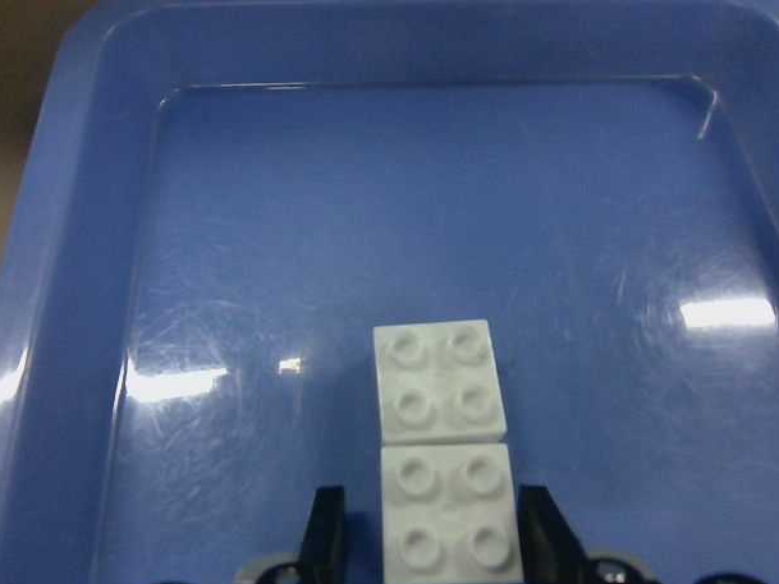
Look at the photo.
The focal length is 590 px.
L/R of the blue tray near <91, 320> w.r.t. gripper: left
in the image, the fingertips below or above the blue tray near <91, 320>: below
